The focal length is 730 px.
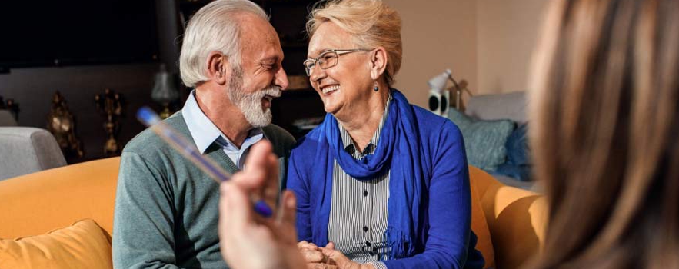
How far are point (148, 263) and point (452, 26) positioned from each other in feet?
14.8

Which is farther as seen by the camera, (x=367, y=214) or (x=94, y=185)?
(x=94, y=185)

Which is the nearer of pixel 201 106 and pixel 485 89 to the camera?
pixel 201 106

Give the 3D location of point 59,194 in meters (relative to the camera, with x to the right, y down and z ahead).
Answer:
(-0.79, 0.17, 2.11)

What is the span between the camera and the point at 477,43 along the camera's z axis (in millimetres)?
5817

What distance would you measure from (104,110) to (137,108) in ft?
1.52

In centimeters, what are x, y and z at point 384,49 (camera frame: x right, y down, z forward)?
(12, -23, 195)

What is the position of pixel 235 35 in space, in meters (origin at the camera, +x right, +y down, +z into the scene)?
(-0.26, -0.25, 1.84)

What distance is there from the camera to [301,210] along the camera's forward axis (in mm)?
1887

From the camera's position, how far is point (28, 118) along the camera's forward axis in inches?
191

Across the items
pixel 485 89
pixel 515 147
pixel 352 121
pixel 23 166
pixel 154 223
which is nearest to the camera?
pixel 154 223

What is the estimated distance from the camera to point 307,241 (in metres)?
1.88

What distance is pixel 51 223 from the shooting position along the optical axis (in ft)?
6.76

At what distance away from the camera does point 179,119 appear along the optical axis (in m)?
1.84

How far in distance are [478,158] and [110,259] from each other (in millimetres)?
2516

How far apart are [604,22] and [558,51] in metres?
0.04

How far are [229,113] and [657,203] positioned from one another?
1.42 metres

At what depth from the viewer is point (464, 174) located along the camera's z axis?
5.89ft

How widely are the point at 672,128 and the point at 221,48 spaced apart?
4.73ft

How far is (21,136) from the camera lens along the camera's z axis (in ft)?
8.47

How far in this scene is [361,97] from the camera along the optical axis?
1938 mm

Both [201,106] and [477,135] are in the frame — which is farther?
[477,135]

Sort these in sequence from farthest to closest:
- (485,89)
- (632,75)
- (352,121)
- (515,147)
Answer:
(485,89) → (515,147) → (352,121) → (632,75)
